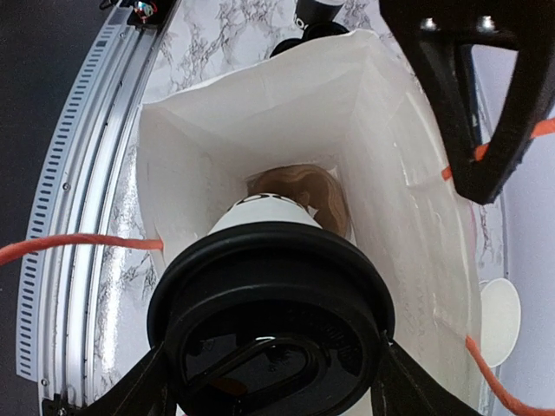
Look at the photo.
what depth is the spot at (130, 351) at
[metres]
0.315 m

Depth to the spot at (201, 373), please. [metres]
0.081 m

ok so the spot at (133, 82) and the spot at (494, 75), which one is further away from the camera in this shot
the spot at (494, 75)

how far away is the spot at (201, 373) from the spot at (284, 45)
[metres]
0.427 m

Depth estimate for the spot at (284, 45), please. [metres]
0.395 m

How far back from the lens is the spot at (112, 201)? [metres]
0.354 m

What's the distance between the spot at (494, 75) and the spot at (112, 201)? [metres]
0.860 m

